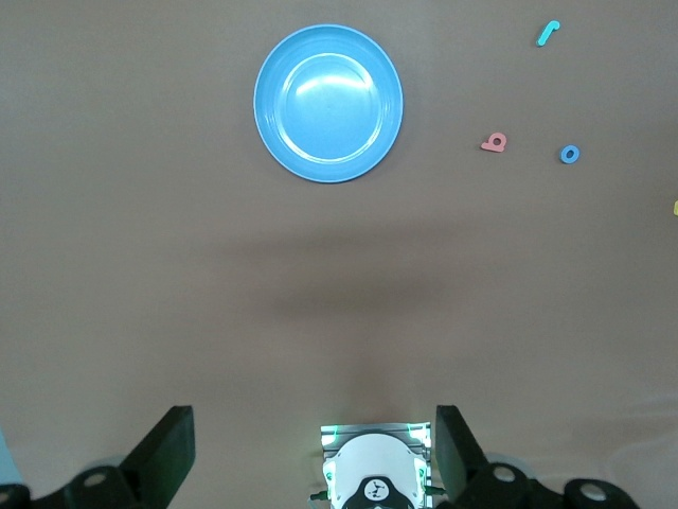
The blue plate — depth? I need it in centimeters. Digits only. Write "n/a" for anything that's not in the picture.
55.7
